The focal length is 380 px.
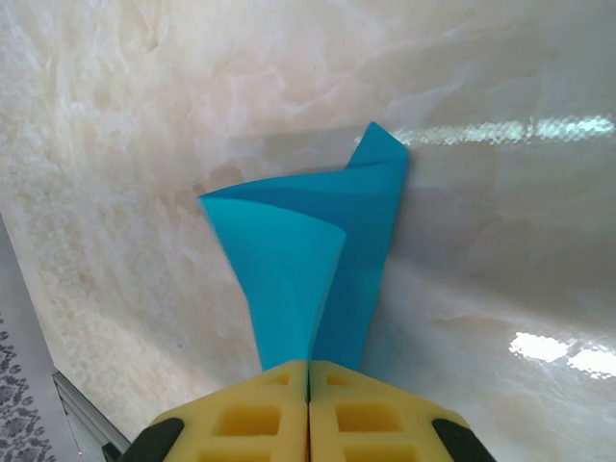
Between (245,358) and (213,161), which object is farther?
(245,358)

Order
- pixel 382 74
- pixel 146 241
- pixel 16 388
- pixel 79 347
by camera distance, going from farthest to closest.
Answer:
pixel 16 388, pixel 79 347, pixel 146 241, pixel 382 74

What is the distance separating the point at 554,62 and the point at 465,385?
91 millimetres

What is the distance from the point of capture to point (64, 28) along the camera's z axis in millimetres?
224

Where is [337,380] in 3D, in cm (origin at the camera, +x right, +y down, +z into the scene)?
(0.6, 3.1, 8.0)

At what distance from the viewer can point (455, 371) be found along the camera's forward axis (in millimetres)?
117

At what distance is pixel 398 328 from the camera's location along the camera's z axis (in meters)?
0.127

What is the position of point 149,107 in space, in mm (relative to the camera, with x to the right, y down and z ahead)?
(-79, -64, 188)

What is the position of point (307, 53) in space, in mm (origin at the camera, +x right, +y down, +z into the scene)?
(0, -57, 119)

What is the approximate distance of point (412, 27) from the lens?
9.6 cm

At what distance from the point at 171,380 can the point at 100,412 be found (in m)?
0.276

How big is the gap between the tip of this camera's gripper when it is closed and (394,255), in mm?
47

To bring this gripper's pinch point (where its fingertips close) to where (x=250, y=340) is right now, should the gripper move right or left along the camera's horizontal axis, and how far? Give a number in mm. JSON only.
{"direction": "left", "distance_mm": 29}

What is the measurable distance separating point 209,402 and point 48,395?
2.322 ft

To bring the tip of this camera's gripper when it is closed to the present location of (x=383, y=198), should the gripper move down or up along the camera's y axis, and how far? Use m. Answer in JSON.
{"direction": "up", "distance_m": 0.046}

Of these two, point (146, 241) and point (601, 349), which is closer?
point (601, 349)

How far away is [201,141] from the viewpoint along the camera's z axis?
168mm

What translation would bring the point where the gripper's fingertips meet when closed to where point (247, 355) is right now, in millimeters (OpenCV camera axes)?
(-32, 27, 101)

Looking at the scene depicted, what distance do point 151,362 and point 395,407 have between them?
10.64 inches

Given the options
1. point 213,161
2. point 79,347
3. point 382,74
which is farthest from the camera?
point 79,347

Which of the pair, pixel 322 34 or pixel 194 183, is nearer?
pixel 322 34

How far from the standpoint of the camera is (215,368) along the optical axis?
223 mm

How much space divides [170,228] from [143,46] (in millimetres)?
91

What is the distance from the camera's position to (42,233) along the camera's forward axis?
39.1cm

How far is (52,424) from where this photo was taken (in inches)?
24.25

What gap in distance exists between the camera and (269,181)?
137mm

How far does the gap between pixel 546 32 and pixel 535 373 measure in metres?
0.084
